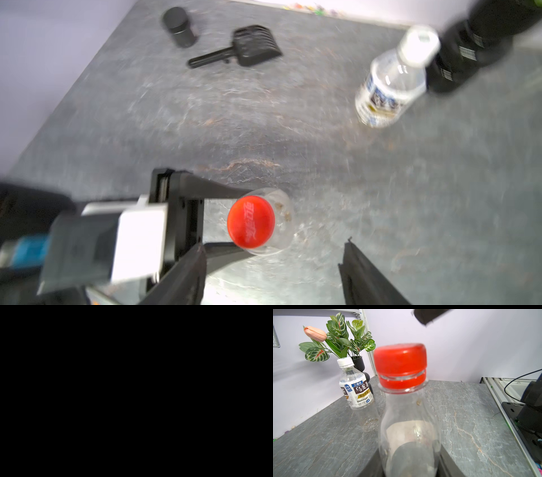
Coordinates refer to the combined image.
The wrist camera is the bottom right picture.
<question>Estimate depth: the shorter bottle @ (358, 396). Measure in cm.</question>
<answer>23.8 centimeters.</answer>
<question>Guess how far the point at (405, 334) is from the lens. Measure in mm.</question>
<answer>560 millimeters.</answer>
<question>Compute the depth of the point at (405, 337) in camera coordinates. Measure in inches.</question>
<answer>22.3 inches.</answer>
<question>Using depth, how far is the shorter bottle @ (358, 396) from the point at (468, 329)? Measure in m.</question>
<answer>0.546 meters.</answer>
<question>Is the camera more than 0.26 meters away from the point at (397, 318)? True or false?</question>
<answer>True.</answer>
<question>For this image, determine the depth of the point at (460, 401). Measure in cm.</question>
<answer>38.0 centimeters.</answer>
